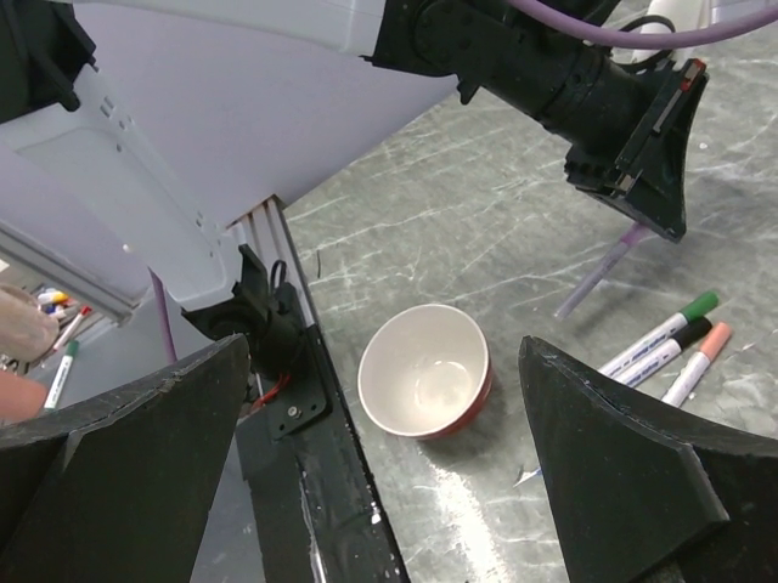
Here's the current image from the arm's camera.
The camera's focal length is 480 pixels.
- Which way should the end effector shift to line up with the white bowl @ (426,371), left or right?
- Right.
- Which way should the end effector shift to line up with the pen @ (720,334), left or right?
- Right.
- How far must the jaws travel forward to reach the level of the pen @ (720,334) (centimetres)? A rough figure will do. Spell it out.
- Twelve centimetres.
